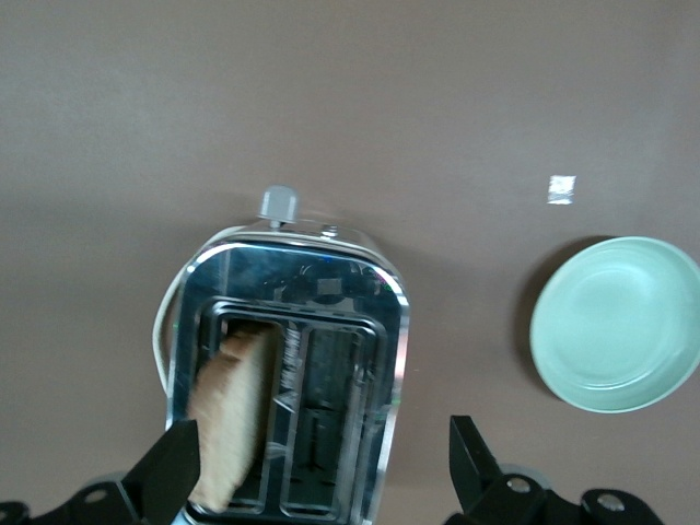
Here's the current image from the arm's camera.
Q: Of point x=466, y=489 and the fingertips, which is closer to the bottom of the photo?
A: point x=466, y=489
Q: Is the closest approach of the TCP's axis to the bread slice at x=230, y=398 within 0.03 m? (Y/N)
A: N
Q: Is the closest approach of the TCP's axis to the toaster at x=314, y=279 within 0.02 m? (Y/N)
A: N
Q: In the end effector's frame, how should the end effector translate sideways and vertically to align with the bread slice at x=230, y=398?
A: left by 0.062 m, down by 0.022 m
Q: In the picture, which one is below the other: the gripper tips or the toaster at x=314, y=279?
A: the gripper tips
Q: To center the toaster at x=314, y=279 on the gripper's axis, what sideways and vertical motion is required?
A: left by 0.014 m, up by 0.046 m
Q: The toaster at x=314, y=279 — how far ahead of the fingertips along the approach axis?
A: 0.105 m
